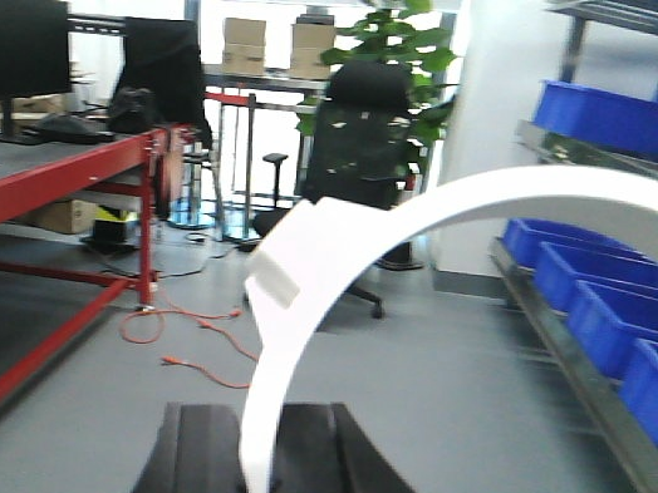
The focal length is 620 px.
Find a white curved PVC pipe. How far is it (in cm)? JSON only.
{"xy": [302, 269], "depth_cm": 16.3}
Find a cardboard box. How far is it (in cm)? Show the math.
Pixel: (244, 59)
Edges: (222, 58), (264, 61)
Size in pixels = √((264 − 222)² + (61 − 58)²) = 42 px
True size ≈ 25.3 cm
Depth = focal length × true size / size in pixels = 620 × 25.3 / 42 = 373.5 cm
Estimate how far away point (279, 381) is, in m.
0.092
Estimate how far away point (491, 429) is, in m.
2.075
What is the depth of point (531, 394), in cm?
229.6
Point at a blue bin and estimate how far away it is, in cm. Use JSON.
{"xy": [609, 316], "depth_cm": 167.7}
